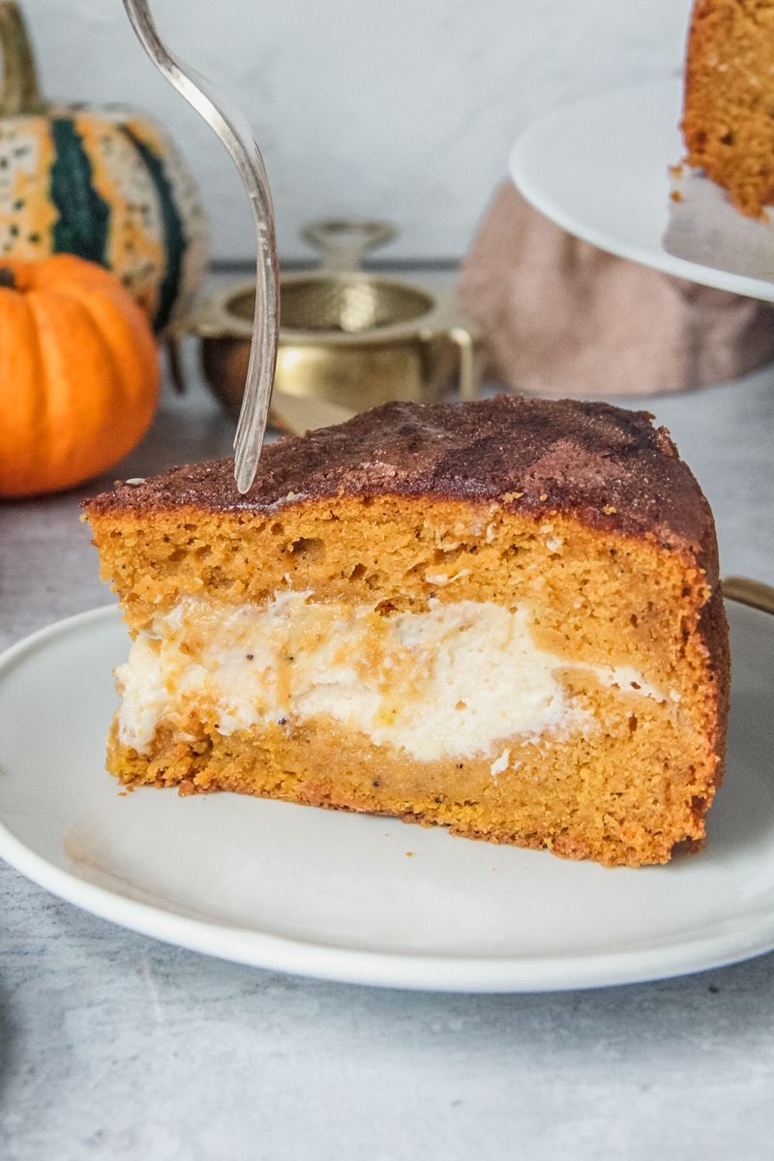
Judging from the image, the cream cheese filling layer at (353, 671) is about 3.8 inches long.
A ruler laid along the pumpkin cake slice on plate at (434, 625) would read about 4.1 inches.
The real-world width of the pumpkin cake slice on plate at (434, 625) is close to 2.8 inches.
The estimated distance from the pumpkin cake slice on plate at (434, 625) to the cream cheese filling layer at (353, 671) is 0.7 inches.
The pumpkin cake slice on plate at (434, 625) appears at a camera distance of 14.4 inches.
